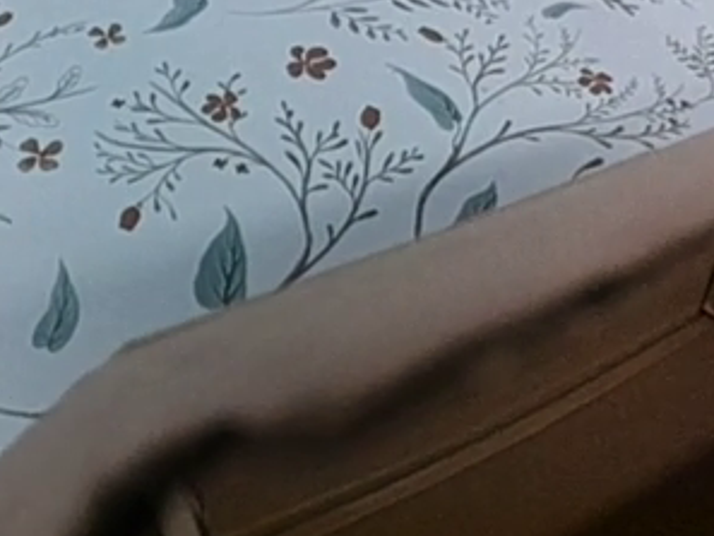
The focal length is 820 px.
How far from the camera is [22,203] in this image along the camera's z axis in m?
0.216

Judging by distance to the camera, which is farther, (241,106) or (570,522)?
(241,106)

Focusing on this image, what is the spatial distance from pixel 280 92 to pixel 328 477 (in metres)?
0.125

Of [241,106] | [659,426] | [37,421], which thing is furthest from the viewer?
[241,106]

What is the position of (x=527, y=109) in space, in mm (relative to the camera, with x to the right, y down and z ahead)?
(59, -53, 271)

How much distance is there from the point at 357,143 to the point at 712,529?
0.500 ft

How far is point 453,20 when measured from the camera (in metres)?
0.289

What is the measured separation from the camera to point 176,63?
25.4 cm

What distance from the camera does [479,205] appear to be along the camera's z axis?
245mm

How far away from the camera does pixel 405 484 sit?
0.194 meters

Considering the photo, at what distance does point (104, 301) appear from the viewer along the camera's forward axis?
0.675ft

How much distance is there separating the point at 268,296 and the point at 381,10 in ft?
0.413

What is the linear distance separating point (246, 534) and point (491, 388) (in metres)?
0.073

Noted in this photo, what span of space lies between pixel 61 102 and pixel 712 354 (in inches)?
8.37

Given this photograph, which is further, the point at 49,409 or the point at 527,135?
the point at 527,135

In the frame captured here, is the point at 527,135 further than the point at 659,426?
Yes

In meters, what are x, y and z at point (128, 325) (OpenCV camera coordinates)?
(-0.058, 0.015, 0.203)

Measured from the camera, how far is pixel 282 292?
0.216m

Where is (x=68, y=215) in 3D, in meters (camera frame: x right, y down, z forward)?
(-0.080, -0.015, 0.217)

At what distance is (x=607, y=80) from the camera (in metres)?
0.288

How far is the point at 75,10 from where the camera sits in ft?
0.852

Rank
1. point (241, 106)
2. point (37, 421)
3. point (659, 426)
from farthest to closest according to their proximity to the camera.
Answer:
point (241, 106), point (659, 426), point (37, 421)
